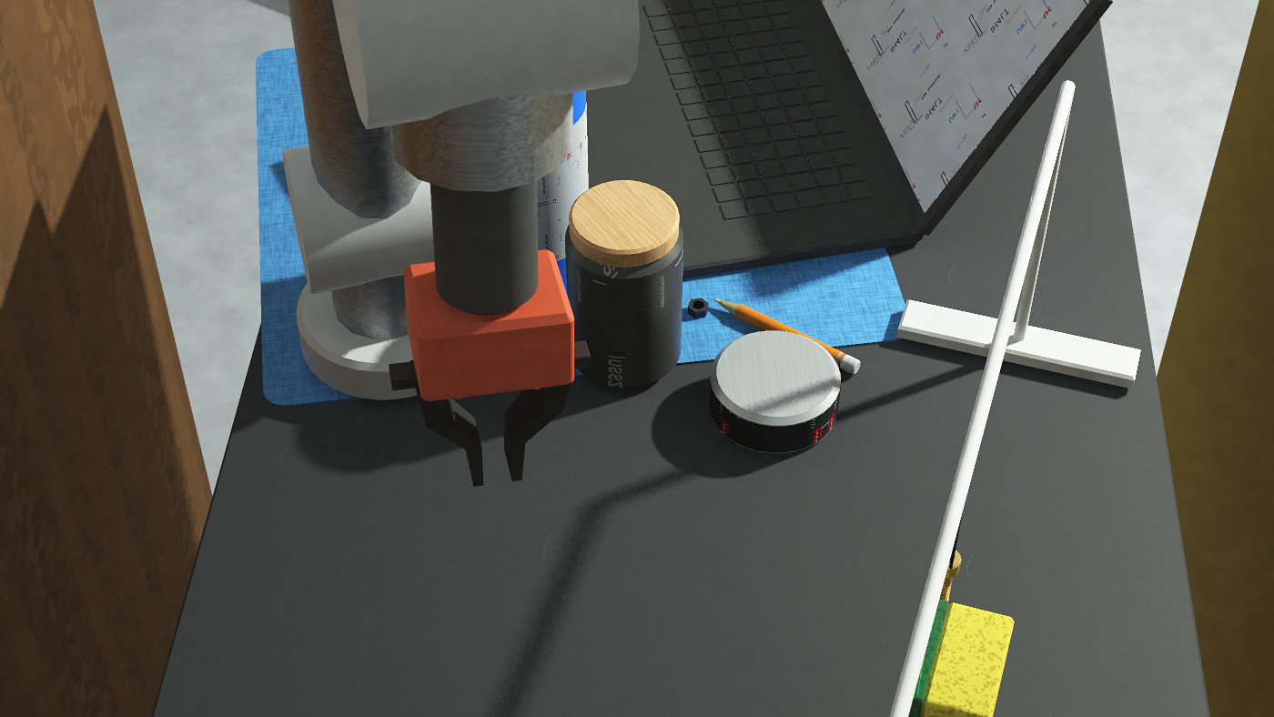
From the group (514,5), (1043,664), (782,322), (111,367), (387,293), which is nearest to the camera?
(514,5)

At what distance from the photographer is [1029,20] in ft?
4.457

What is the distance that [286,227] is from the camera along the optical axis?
4.711 ft

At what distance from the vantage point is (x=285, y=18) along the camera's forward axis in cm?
307.0

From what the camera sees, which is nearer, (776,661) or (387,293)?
(776,661)

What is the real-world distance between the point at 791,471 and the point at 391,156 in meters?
0.325

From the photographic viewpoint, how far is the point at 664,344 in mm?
1303

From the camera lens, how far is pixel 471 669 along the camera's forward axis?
1.172 meters

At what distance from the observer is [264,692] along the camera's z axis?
3.806ft

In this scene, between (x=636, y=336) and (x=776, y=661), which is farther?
(x=636, y=336)

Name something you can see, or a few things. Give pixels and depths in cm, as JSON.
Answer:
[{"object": "can", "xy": [774, 391], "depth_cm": 127.8}, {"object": "pen", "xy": [777, 326], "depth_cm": 135.2}]

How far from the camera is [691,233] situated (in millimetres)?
1414

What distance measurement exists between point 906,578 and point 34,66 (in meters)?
0.870

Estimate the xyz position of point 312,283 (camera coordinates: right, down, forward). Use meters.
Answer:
(-0.203, -0.047, 1.244)

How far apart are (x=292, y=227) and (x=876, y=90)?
1.467 ft

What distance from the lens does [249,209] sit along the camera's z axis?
276.4 cm

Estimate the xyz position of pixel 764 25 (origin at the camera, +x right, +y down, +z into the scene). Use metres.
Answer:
(0.102, -0.265, 1.582)

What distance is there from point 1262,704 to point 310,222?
0.866m
